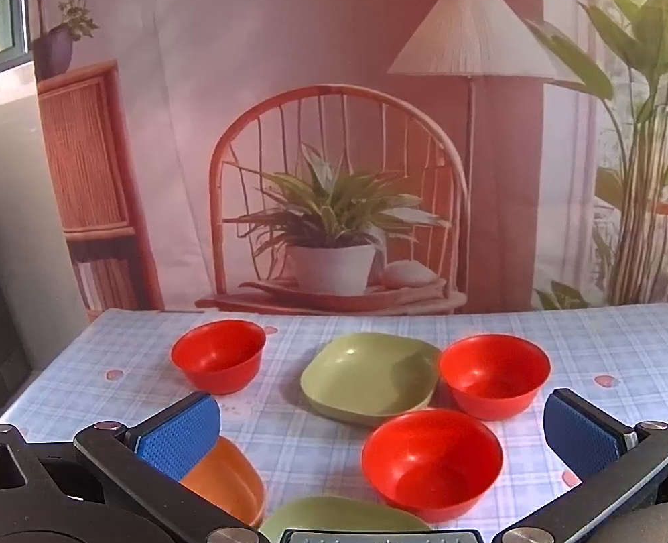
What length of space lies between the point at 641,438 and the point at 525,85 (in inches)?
26.78

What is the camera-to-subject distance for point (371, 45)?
66.1 centimetres

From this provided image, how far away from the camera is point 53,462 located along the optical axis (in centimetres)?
7.8

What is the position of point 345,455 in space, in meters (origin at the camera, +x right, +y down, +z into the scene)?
(0.009, 0.180, 0.469)

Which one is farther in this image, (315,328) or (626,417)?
(315,328)

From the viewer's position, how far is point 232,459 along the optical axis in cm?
44.3

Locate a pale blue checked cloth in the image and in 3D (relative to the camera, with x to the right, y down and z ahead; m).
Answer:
(640,365), at (0.371, 0.115, 0.523)

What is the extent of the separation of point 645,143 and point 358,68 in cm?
45.6

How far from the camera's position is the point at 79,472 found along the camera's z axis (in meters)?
0.079

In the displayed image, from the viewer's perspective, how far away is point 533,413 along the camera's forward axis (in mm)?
483

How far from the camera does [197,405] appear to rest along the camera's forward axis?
0.120 meters

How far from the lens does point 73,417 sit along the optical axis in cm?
54.5

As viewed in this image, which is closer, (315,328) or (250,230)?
(315,328)

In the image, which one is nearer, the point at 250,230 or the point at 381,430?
the point at 381,430

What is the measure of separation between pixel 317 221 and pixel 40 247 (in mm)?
1045

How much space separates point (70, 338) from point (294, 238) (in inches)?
42.56

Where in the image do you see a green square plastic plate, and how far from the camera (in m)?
[368, 378], 0.577 m

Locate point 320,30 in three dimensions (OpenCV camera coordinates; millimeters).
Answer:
(-25, -344, 662)

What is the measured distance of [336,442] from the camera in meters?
0.487
